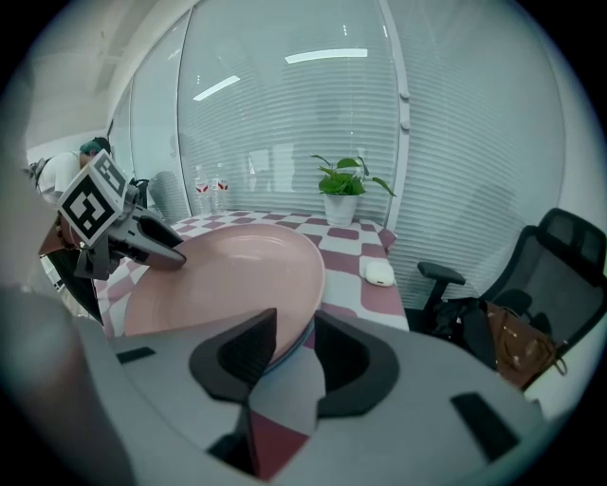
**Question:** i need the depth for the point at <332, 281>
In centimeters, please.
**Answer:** approximately 21.2 centimetres

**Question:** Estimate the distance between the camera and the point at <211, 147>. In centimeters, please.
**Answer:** approximately 56.9 centimetres

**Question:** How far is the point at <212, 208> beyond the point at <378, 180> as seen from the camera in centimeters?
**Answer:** approximately 27.3 centimetres

